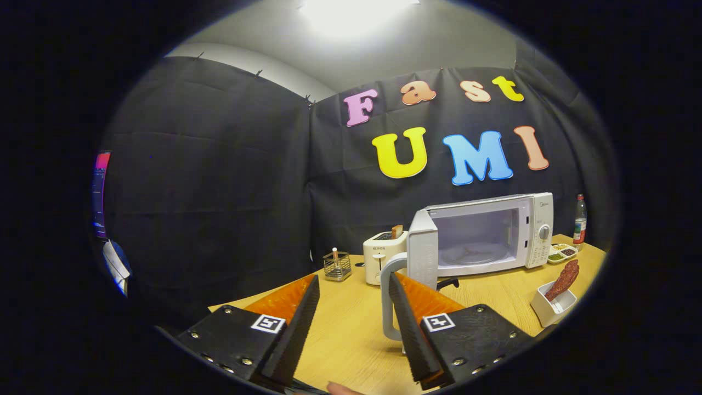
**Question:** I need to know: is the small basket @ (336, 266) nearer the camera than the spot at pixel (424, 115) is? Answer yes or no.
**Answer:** yes

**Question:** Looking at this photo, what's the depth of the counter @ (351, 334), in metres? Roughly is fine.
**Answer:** 0.27 metres

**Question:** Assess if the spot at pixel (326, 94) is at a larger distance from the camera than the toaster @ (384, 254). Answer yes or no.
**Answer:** yes

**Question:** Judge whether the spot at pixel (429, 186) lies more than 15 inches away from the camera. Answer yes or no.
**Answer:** yes

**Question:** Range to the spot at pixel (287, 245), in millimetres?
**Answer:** 928 millimetres

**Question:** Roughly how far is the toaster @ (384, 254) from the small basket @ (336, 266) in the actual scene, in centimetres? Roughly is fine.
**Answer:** 21 centimetres

